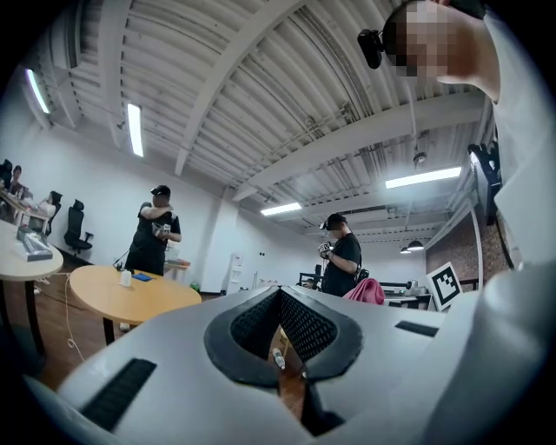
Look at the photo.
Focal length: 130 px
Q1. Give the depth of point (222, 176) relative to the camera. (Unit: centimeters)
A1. 323.6 centimeters

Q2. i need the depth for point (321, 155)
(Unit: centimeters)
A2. 176.0 centimeters

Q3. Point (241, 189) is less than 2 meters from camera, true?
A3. no

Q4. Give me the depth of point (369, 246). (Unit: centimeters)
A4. 532.1 centimeters

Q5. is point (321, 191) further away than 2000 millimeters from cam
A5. yes

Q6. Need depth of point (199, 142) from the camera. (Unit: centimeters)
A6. 215.0 centimeters

